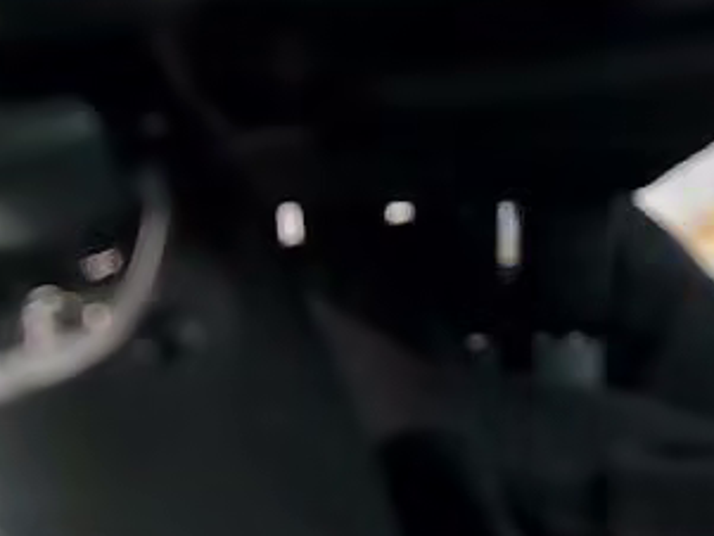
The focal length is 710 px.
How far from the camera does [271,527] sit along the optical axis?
58 mm

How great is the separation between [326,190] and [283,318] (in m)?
0.016

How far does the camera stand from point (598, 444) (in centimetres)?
7.2

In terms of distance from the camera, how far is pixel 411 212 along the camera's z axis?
8.4cm

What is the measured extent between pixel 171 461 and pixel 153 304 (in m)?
0.012

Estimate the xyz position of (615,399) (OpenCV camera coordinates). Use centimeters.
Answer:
(2.9, 1.5, 7.7)

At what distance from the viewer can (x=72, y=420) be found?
0.052m

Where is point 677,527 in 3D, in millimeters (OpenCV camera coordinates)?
(32, 26, 66)

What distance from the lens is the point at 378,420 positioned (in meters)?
0.075

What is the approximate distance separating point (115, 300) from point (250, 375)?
0.036 ft

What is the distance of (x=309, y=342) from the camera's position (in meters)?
0.062

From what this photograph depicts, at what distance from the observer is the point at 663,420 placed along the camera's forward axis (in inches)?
2.88

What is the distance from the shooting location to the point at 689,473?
0.067 meters

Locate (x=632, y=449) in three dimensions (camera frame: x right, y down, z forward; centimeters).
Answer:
(2.9, 1.9, 7.1)

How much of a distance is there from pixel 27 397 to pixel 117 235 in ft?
0.044

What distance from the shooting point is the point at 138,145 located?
6.0cm

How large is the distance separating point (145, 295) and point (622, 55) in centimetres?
4.1
